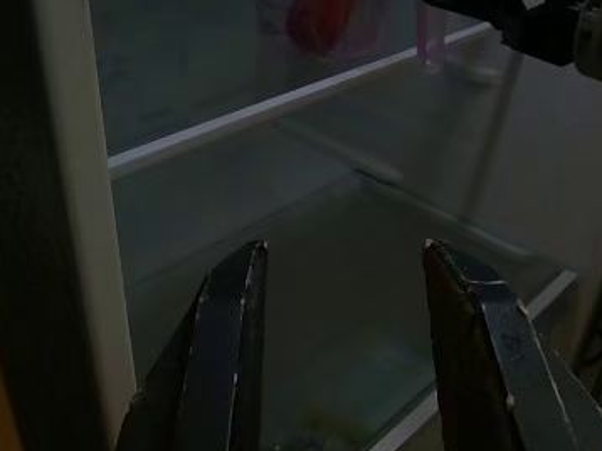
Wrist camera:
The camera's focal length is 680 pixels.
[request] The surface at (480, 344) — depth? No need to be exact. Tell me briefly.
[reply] 8 centimeters.
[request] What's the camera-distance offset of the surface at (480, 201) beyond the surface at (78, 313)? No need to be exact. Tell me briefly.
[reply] Depth difference is 43 centimeters.
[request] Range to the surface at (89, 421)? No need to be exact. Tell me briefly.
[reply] I'd say 23 centimeters.
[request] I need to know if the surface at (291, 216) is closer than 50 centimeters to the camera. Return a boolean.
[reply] false
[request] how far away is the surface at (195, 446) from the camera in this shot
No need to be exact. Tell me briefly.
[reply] The surface at (195, 446) sits about 7 centimeters away.
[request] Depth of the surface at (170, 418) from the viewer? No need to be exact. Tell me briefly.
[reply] It's 7 centimeters away.
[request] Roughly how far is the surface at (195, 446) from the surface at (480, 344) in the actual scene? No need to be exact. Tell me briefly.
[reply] My estimate is 4 centimeters.
